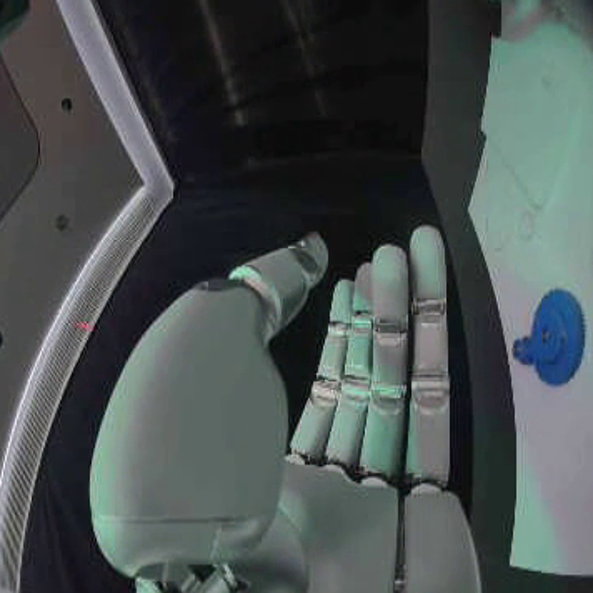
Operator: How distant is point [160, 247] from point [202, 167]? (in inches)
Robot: around 18.8 in
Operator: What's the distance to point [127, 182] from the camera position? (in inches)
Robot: around 41.9 in
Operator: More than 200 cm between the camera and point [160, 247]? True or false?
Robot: false
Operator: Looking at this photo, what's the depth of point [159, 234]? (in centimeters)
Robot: around 113.6 cm
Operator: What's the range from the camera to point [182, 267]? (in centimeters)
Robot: around 91.5 cm
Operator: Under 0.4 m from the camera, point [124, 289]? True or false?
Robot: false
